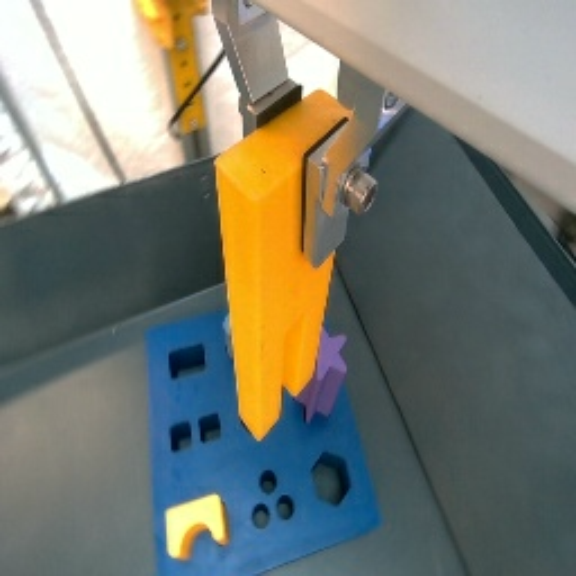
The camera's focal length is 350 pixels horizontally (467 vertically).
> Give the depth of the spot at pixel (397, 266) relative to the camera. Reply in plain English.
18.9 inches or so.
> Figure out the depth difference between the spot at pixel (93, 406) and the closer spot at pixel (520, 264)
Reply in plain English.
By about 2.6 inches.
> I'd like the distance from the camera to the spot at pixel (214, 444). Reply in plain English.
15.3 inches or so.
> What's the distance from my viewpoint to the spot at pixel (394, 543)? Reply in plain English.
Looks like 15.8 inches.
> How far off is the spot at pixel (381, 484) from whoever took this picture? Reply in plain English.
Close to 16.7 inches.
